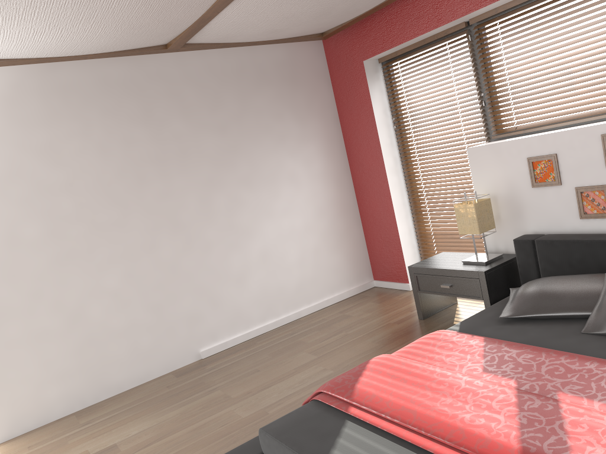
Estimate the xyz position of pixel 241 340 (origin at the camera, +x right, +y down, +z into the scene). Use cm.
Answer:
(-52, 96, 443)

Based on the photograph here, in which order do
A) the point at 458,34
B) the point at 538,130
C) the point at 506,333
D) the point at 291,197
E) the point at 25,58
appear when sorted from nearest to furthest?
the point at 506,333 → the point at 25,58 → the point at 538,130 → the point at 458,34 → the point at 291,197

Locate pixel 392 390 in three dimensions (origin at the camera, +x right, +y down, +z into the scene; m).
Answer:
(0.37, 0.68, 2.19)

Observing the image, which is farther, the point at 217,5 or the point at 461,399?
the point at 217,5

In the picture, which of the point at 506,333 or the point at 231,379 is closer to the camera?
the point at 506,333

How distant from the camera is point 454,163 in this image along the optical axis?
14.0 ft

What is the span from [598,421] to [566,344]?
736 millimetres

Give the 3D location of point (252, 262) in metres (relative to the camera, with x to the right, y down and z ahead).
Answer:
(-0.44, 0.30, 4.52)

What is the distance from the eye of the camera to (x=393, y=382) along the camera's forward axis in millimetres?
2266

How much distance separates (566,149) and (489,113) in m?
0.85

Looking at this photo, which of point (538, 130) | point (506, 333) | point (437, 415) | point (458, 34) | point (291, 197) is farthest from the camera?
point (291, 197)

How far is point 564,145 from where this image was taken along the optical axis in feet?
10.5

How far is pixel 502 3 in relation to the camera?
138 inches

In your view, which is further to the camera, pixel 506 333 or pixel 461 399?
pixel 506 333

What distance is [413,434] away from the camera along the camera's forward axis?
1.89 m

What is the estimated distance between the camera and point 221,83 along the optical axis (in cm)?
440

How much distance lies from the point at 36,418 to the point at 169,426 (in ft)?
3.68

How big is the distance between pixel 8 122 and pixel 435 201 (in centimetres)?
334

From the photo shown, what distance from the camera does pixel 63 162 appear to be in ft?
12.2

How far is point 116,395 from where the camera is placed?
3887 millimetres

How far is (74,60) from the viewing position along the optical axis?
3.49 meters

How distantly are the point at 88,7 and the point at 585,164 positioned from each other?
287cm

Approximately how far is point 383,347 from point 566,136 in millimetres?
1791
